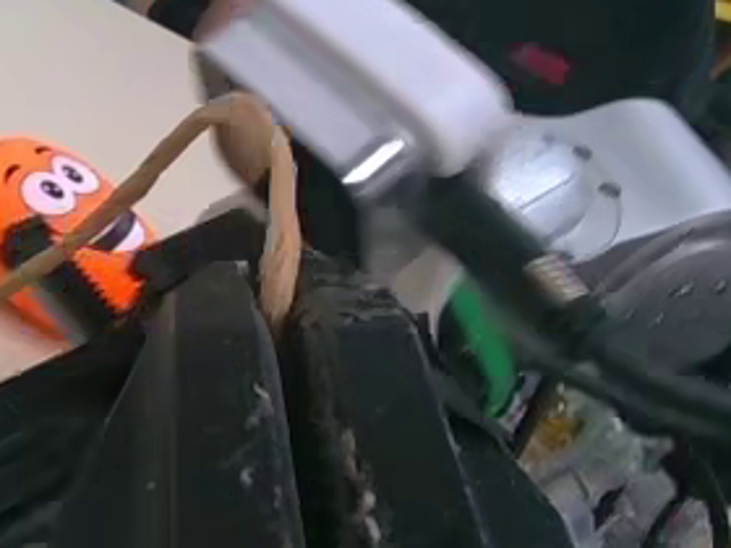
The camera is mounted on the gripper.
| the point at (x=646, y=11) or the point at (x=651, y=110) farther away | The point at (x=646, y=11). |
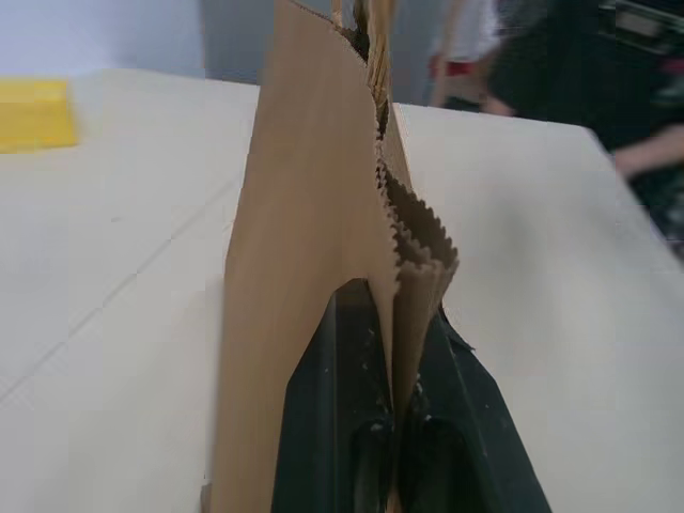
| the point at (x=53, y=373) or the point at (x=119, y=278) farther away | The point at (x=119, y=278). |
